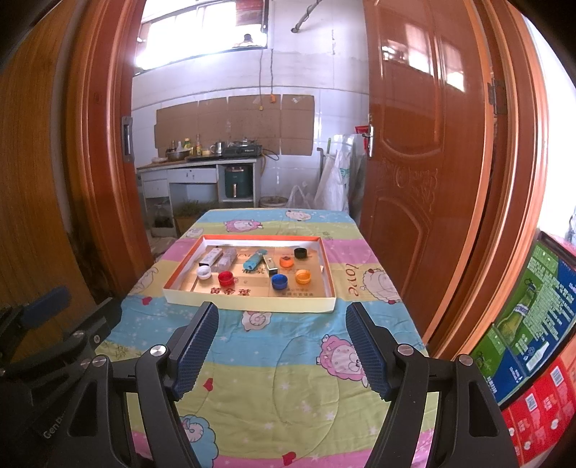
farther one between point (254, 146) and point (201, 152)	point (201, 152)
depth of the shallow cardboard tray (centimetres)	34
